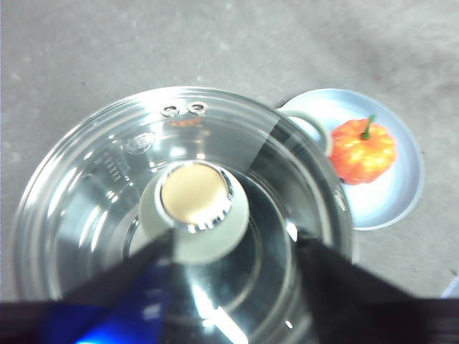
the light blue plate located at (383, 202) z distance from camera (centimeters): 40.5
